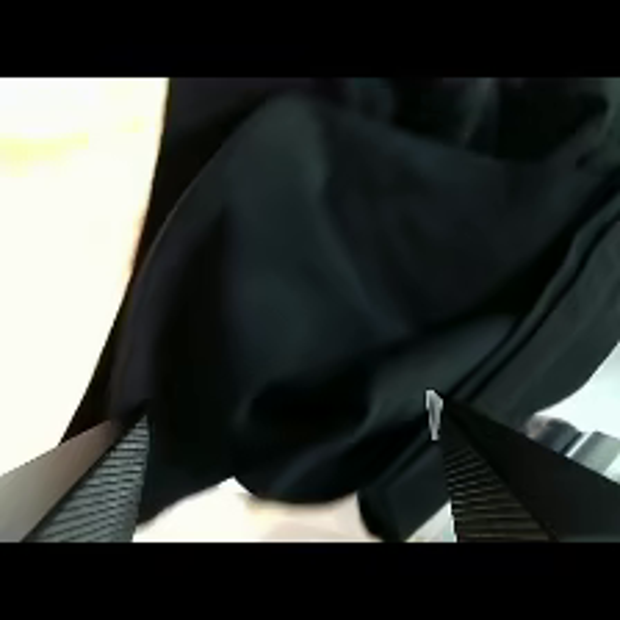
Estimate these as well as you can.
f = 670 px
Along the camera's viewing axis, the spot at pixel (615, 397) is 54.5 cm out.
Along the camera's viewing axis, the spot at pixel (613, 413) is 55.1 cm out.
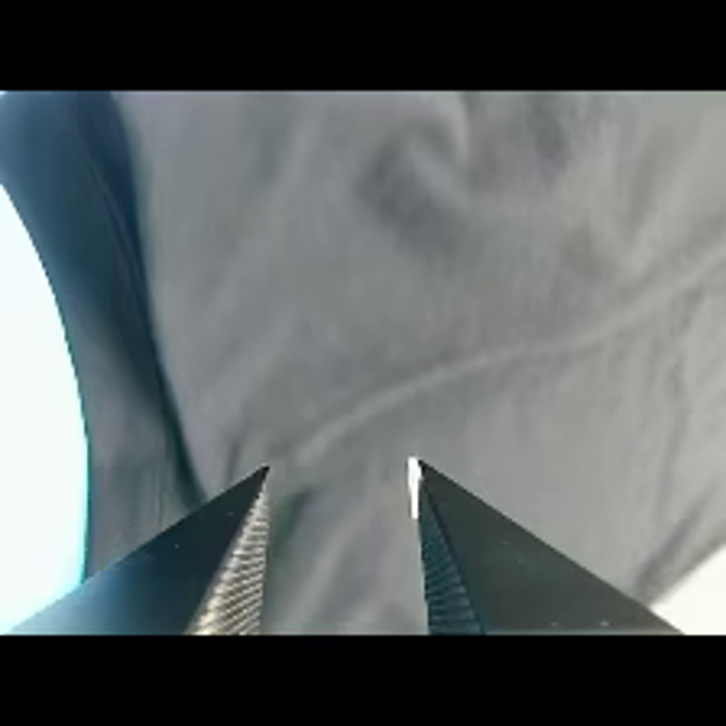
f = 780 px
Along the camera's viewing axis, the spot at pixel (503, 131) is 29.8 cm out.
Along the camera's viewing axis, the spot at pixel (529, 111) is 30.4 cm out.
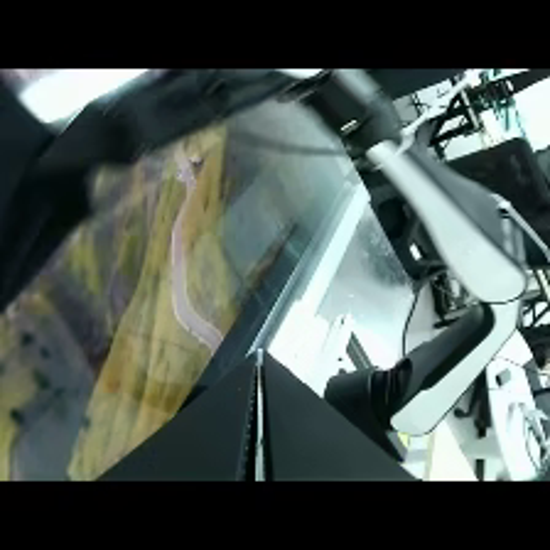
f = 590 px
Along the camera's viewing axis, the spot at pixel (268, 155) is 95.0 cm out.
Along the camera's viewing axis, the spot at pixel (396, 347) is 117.6 cm out.
